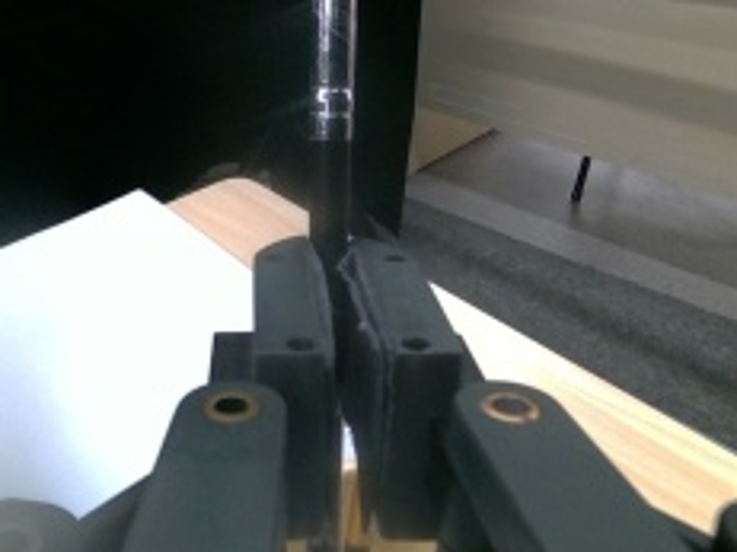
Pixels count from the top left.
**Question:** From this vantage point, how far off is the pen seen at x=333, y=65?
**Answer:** 111 mm, roughly.

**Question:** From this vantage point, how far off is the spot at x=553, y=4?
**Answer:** 1396 mm, roughly.

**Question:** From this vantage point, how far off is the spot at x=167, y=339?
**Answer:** 419 mm, roughly.

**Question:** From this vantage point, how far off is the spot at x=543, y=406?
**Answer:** 74 mm, roughly.

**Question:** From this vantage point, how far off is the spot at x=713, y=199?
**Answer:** 1801 mm, roughly.

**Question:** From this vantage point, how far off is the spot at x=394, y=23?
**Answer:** 1207 mm, roughly.

